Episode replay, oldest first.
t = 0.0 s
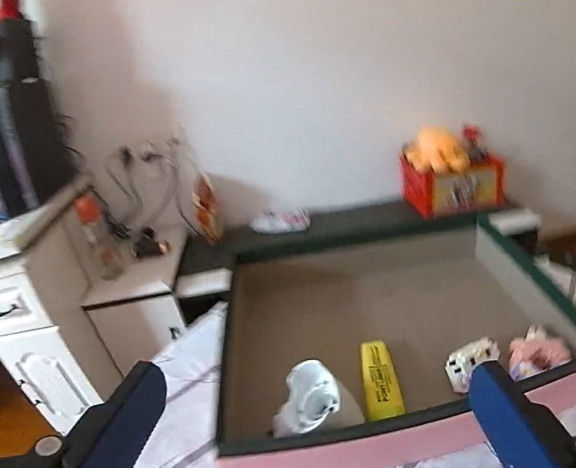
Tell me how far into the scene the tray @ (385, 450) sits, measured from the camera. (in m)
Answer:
~0.199 metres.
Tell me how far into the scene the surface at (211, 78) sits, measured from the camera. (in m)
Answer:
~1.157 metres.
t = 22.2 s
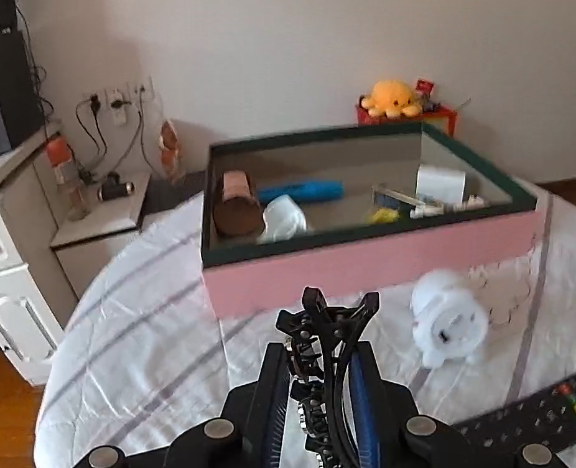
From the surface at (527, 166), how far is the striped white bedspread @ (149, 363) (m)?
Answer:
~2.053 metres.
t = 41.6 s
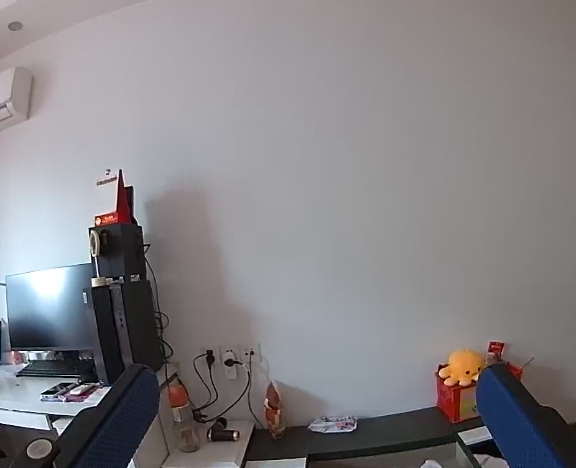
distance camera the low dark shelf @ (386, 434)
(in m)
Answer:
~1.289 metres.
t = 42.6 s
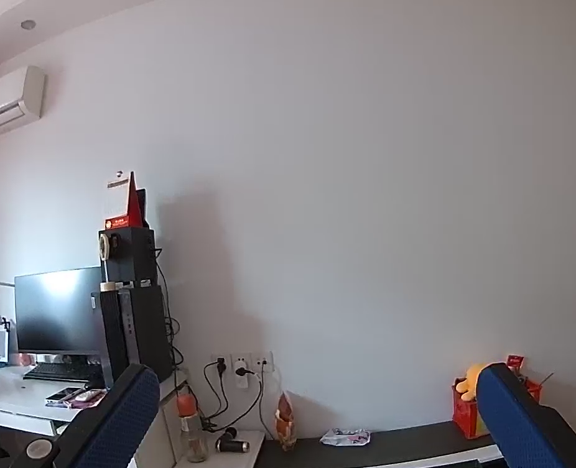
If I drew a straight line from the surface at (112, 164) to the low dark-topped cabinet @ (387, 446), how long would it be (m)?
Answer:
~1.677 metres.
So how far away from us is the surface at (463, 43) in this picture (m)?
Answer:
~1.535 metres.
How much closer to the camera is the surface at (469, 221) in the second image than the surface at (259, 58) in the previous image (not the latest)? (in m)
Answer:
1.367 metres.
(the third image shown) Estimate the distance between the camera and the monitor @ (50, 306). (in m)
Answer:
~1.432 metres.
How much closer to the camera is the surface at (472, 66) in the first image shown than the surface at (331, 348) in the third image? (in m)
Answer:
0.306 metres.
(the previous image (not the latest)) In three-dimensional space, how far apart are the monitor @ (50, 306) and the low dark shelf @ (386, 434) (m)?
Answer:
~1.503 metres.
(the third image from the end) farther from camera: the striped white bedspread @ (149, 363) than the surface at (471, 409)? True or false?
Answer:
True.
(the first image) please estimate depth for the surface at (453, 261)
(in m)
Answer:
~0.408 metres.
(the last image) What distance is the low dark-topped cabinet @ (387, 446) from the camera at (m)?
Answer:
~1.252 metres.
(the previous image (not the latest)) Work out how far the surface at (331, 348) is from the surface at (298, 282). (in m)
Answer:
~0.305 metres.
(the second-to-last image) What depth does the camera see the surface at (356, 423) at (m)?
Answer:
~1.400 metres.
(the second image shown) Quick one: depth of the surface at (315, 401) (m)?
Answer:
~0.105 metres.
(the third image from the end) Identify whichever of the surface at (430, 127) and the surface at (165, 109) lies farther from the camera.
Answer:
The surface at (165, 109).
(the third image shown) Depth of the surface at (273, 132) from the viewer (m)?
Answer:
~1.603 metres.
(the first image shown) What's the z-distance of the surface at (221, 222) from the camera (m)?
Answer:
~1.330 metres.
